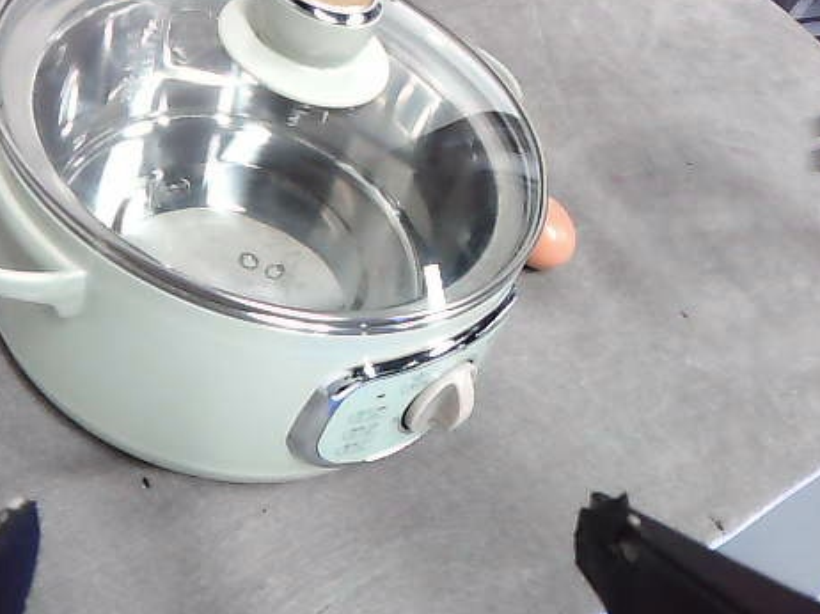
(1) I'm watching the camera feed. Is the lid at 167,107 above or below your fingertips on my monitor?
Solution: above
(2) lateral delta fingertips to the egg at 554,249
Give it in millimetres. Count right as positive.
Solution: +158
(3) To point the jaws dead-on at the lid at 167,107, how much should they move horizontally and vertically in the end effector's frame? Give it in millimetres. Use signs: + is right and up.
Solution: -75, +49
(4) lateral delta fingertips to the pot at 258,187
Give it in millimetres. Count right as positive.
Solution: -32
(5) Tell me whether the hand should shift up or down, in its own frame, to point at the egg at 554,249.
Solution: down
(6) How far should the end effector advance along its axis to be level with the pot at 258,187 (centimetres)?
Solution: 35.5
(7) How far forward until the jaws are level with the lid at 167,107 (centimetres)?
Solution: 32.0
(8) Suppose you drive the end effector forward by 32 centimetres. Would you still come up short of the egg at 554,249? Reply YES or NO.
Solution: YES
